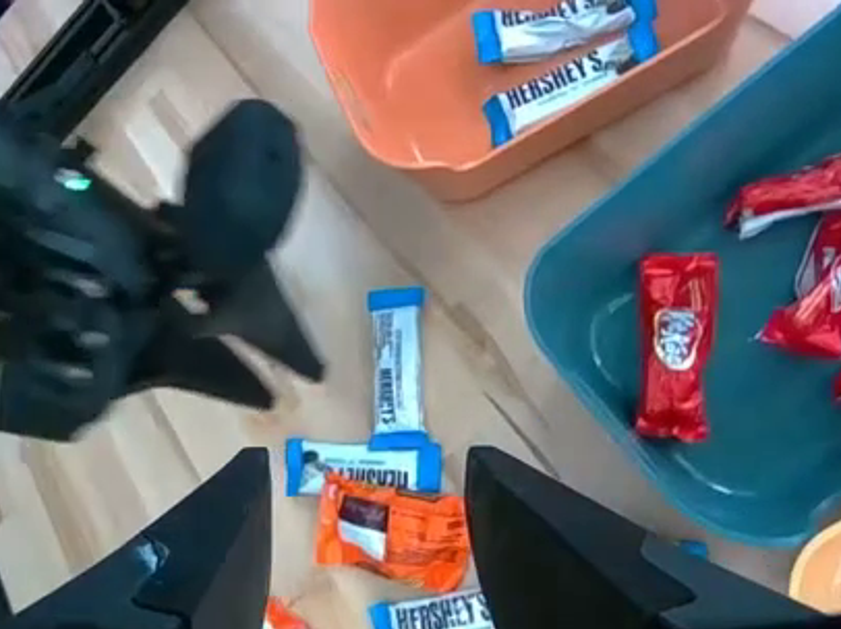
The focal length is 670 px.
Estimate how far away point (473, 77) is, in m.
0.397
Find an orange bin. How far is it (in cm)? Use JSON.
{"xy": [415, 85], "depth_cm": 41.3}
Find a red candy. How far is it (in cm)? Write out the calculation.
Location: (678, 278)
Opposite edges: (674, 437), (678, 255)
Size in the image = √((678 − 674)² + (437 − 255)²) = 182 px
Real size ≈ 8.7 cm
Distance from the camera = focal length × real size / size in the image = 670 × 8.7 / 182 = 32.0 cm
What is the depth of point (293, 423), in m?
0.412
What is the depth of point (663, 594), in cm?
6.2
